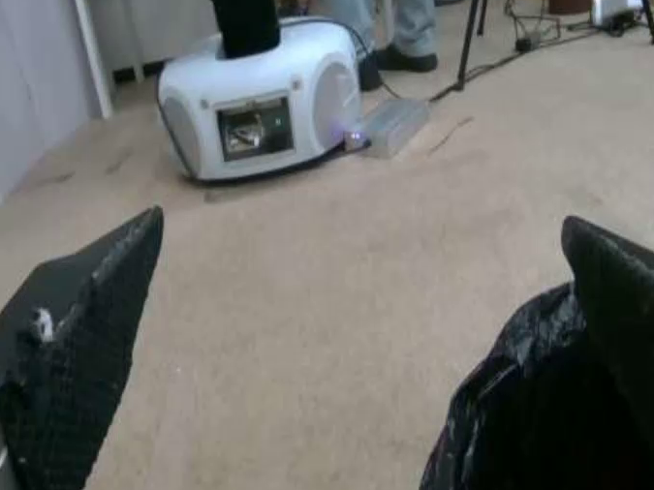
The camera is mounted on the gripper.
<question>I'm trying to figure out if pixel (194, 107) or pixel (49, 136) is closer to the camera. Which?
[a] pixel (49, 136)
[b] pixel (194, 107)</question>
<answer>[b]</answer>
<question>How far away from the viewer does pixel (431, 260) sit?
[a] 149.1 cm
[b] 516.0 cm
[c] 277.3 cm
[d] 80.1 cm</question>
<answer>[d]</answer>
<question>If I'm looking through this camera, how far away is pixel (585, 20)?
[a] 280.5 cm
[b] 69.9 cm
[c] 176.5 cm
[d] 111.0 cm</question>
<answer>[c]</answer>
